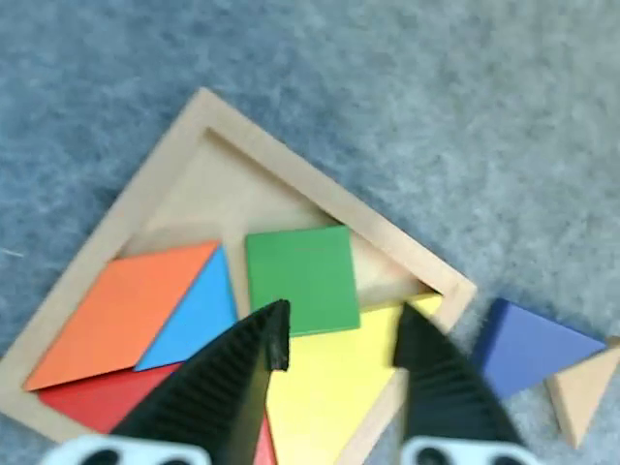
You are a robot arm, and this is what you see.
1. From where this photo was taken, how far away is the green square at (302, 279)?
5.9 inches
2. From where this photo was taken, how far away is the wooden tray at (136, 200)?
5.5 inches
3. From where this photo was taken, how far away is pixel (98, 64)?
5.6 inches
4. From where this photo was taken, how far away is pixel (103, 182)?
5.7 inches
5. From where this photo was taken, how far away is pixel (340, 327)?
6.0 inches
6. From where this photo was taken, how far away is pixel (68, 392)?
5.5 inches
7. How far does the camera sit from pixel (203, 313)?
5.7 inches
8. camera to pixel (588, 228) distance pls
7.1 inches
